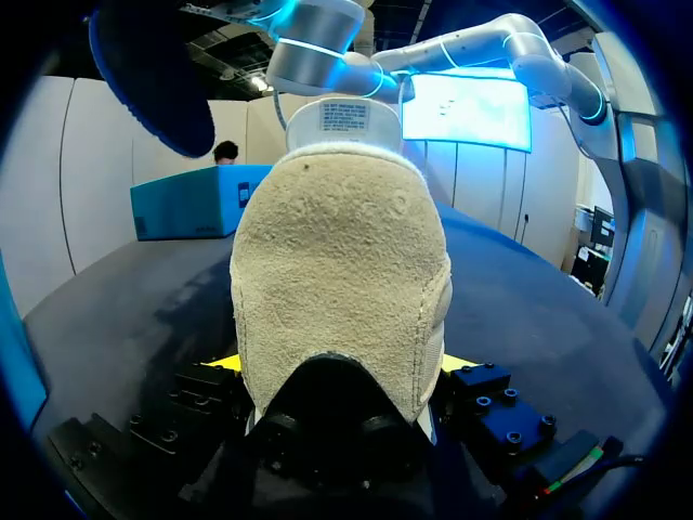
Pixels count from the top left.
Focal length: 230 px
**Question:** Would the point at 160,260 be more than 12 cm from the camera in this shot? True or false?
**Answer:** True

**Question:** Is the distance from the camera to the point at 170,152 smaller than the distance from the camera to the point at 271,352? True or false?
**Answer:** False

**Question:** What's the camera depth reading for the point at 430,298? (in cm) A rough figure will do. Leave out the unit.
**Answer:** 6

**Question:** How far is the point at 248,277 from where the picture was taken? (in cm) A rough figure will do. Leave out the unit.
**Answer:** 7

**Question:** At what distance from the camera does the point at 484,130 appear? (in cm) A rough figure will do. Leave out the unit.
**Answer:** 118

